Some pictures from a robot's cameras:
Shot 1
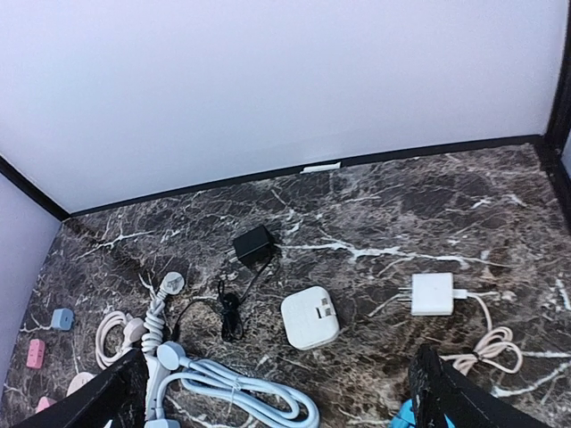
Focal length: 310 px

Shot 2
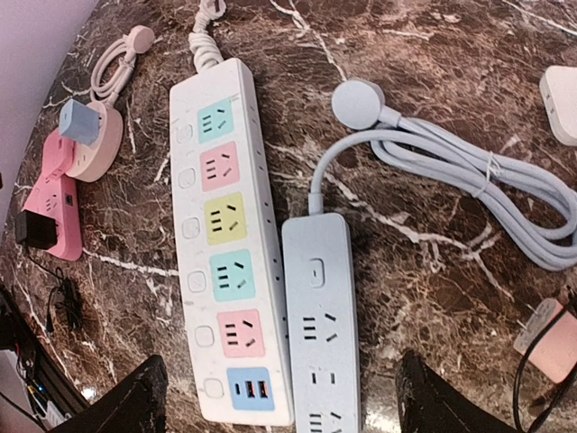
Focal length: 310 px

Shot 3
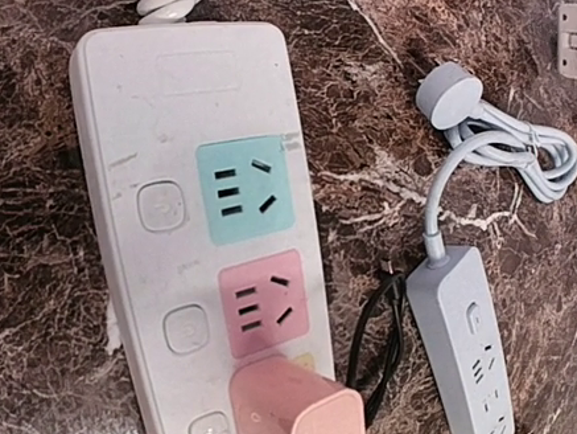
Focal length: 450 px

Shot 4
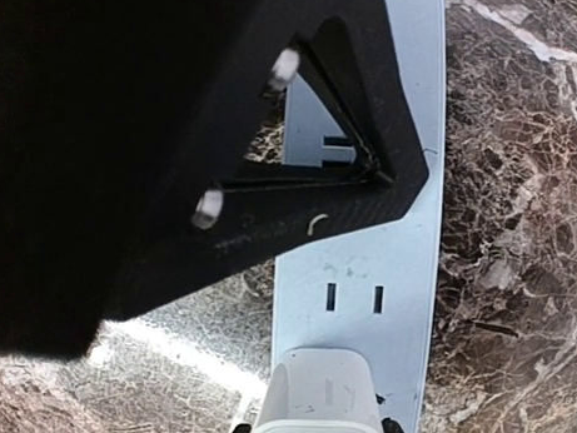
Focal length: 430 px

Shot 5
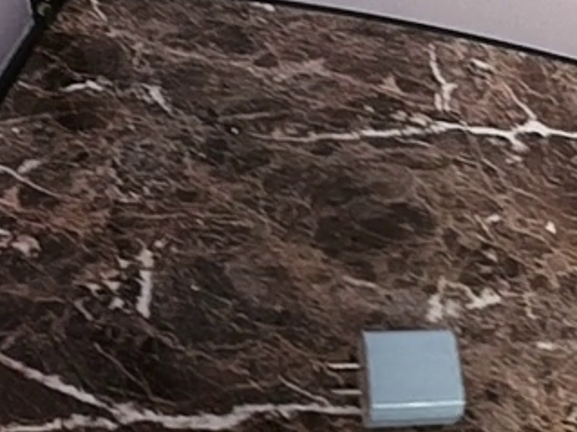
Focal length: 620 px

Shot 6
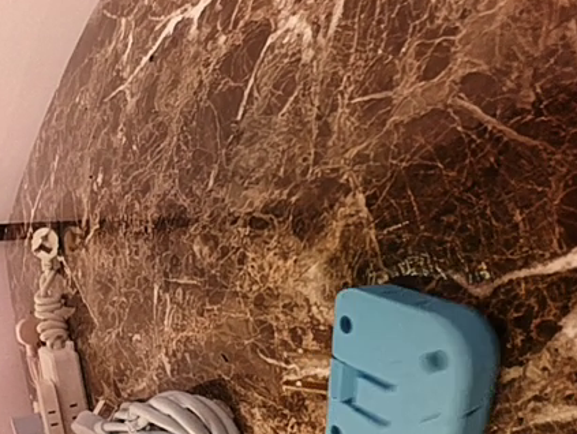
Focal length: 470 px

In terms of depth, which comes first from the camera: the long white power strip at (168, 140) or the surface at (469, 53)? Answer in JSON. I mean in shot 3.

{"result": "long white power strip at (168, 140)"}

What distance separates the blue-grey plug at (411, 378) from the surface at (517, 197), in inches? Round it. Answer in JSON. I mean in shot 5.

{"result_in": 6}

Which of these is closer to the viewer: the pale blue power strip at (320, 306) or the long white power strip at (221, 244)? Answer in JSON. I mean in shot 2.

{"result": "pale blue power strip"}

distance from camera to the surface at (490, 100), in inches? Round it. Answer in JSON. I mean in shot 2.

{"result_in": 8}

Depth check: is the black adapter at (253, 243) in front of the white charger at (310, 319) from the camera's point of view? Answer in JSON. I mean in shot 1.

{"result": false}

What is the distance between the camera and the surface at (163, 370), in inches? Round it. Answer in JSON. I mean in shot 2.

{"result_in": 4}

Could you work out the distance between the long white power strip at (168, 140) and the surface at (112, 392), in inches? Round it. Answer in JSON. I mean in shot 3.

{"result_in": 4}

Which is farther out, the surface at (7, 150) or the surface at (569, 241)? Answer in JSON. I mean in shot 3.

{"result": "surface at (569, 241)"}

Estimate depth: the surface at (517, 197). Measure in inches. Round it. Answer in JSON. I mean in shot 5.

{"result_in": 14}

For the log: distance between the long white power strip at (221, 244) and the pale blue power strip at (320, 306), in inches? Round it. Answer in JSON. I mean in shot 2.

{"result_in": 3}

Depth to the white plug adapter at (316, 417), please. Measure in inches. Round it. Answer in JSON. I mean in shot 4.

{"result_in": 3}

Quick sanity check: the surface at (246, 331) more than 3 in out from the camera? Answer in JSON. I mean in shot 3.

{"result": true}

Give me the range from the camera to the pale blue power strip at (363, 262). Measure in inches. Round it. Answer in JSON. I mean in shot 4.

{"result_in": 4}

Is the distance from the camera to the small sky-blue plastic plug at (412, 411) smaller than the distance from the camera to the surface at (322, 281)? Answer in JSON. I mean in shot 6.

{"result": true}

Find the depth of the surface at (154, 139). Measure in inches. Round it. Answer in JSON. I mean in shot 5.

{"result_in": 14}

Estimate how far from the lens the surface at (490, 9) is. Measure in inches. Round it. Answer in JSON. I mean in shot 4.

{"result_in": 5}

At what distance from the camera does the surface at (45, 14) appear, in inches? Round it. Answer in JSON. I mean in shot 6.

{"result_in": 16}

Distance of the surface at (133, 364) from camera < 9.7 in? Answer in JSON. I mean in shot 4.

{"result": true}

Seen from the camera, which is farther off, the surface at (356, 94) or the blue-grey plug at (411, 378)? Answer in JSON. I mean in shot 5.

{"result": "surface at (356, 94)"}

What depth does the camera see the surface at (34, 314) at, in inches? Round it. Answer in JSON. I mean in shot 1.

{"result_in": 22}

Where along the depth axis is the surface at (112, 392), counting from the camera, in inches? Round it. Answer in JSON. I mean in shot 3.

{"result_in": 6}

